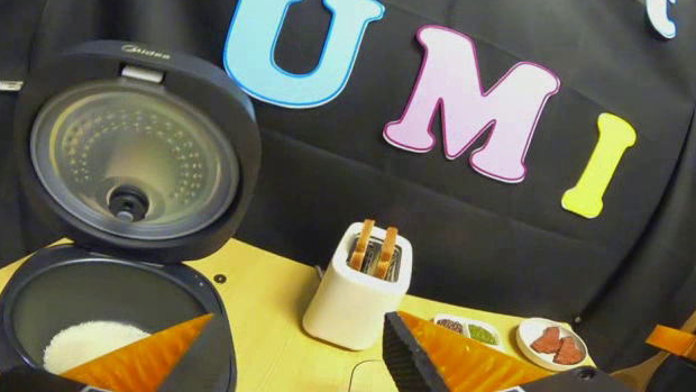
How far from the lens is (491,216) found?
80.1 cm

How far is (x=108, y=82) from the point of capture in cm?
20.9

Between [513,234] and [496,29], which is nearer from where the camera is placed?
[496,29]

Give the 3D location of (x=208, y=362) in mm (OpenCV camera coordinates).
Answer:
(-50, 73, 115)

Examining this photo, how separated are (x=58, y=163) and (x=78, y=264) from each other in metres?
0.126

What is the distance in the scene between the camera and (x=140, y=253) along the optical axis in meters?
0.341

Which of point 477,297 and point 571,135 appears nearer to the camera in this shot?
point 571,135

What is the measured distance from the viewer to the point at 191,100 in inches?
9.36

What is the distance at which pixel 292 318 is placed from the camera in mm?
585

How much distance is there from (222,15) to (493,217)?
2.646 ft

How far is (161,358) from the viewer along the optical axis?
0.335 feet

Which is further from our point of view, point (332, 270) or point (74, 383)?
point (332, 270)

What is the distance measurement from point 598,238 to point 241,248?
941 millimetres

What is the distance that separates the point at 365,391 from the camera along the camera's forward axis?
46.7 cm

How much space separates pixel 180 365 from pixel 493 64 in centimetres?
78.2

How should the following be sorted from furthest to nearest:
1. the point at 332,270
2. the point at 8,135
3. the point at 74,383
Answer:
1. the point at 8,135
2. the point at 332,270
3. the point at 74,383

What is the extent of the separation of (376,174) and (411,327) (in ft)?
2.114

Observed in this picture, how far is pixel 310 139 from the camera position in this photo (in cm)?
74.6

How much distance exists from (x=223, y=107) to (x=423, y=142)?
559mm

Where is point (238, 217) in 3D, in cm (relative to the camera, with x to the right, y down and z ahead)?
(-10.8, 2.6, 34.5)

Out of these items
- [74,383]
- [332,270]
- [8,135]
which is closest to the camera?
[74,383]

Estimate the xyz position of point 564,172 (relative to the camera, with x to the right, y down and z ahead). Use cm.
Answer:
(53.1, -4.7, 76.2)

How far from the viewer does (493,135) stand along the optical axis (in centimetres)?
73.4
